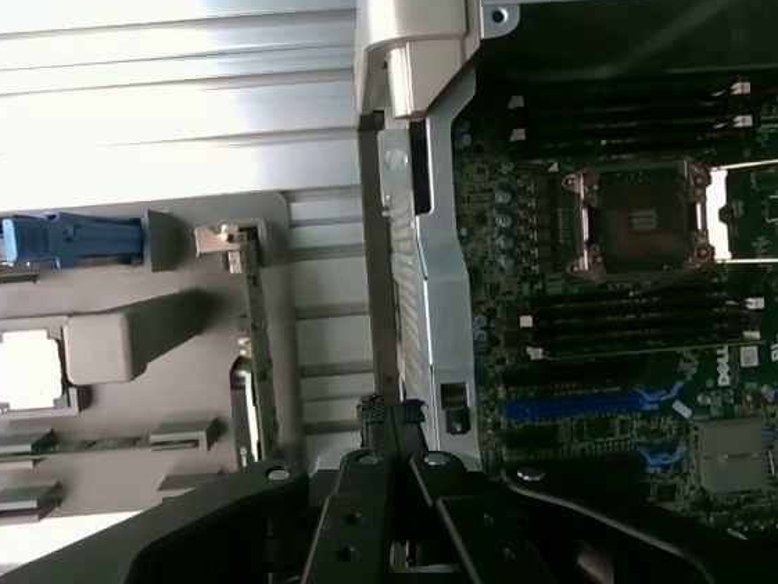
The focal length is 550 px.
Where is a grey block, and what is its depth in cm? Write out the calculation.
Location: (110, 344)
Edge pixels: (131, 304), (145, 366)
Size in the image = √((145 − 131)² + (366 − 304)²) = 64 px
True size ≈ 2.8 cm
Depth = focal length × true size ÷ size in the image = 550 × 2.8 ÷ 64 = 24.1 cm
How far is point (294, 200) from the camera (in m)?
0.371
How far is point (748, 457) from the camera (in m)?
0.355
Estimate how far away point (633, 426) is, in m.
0.359
